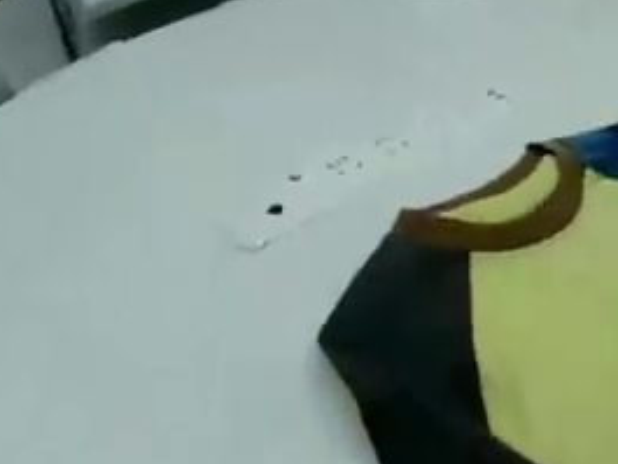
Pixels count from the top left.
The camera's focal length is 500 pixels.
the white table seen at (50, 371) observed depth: 234 mm
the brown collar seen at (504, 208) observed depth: 269 mm
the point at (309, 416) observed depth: 193 mm
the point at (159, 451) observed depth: 190 mm
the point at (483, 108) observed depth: 383 mm
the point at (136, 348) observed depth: 237 mm
